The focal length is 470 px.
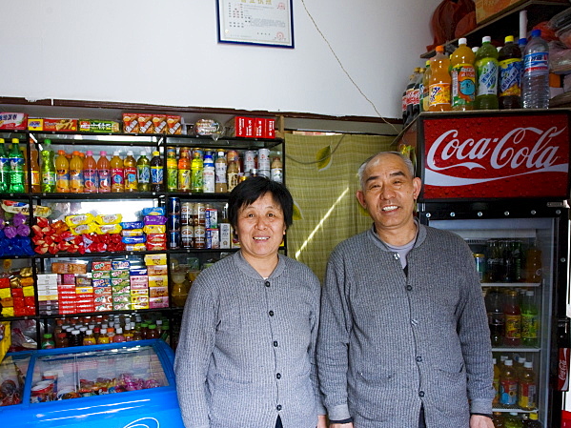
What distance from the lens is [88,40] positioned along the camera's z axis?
3.14 metres

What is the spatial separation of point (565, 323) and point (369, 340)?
118 cm

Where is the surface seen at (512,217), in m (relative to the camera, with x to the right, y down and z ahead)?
(1.10, 0.03, 2.41)

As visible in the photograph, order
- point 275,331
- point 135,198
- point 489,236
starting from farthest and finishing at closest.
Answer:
point 135,198
point 489,236
point 275,331

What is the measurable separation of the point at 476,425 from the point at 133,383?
4.66 feet

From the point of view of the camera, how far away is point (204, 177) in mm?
3359

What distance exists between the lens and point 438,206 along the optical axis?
2.34 metres

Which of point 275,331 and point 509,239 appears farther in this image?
point 509,239

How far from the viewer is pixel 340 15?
3.71 metres

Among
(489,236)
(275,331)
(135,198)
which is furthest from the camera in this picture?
(135,198)

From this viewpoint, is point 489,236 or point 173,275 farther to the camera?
point 173,275

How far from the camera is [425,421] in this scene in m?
1.66

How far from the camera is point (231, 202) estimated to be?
5.87 ft

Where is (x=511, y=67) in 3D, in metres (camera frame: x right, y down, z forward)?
(1.16, -0.75, 2.61)

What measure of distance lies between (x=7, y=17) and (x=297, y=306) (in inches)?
108

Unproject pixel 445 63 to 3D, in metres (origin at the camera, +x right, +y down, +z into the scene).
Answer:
(0.94, -0.89, 2.98)

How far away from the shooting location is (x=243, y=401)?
1596 millimetres

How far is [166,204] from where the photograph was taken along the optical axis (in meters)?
3.28

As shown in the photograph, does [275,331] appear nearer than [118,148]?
Yes

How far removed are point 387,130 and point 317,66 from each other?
78 centimetres

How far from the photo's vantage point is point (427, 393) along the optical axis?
167cm

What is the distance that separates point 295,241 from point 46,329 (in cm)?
190

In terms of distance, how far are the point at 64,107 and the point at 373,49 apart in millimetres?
2309
